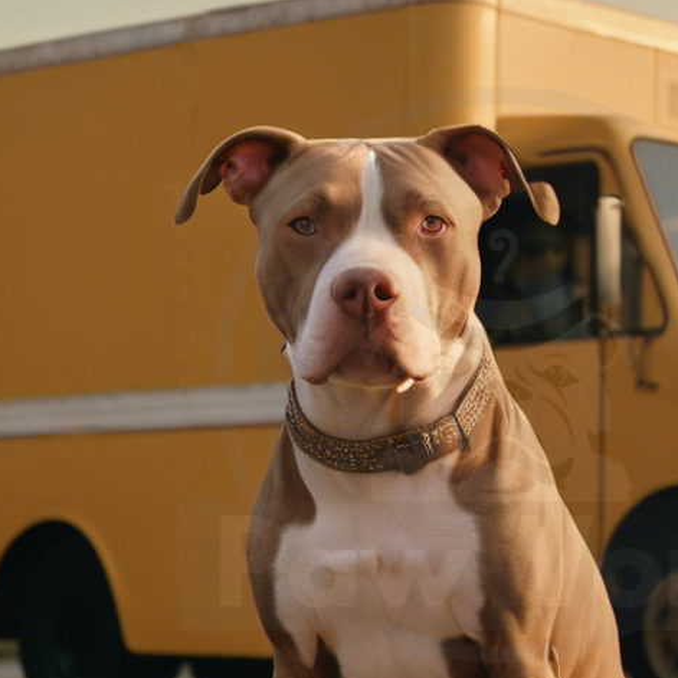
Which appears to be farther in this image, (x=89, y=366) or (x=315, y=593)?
(x=89, y=366)

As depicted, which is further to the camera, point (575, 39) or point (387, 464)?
point (575, 39)

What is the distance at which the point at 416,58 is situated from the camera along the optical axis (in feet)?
34.9

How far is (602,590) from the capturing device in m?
4.51

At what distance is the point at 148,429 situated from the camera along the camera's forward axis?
38.6ft

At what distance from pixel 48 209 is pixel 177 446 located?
1.68m

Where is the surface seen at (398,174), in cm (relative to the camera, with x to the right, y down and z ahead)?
(11, -30, 405)

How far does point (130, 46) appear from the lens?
39.7ft

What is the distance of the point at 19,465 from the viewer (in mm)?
12460

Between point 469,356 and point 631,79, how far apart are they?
24.1 ft

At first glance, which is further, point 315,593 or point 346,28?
point 346,28

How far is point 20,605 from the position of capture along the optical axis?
12584mm

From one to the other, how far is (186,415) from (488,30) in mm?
2570

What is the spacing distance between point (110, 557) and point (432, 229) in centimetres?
812

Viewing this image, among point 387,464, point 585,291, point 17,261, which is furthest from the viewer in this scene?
point 17,261

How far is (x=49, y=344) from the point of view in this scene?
1227cm

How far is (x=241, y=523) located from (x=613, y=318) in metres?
2.21

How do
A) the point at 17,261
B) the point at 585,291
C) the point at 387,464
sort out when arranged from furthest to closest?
the point at 17,261 > the point at 585,291 > the point at 387,464

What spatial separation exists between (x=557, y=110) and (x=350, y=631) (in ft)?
23.5

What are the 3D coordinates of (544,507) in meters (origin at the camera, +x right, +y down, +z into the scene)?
(0.39, 0.32, 4.20)

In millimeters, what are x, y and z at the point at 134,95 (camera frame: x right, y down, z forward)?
(-1095, -1307, 12025)

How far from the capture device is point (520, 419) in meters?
4.33

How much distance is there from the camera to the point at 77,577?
12.3m
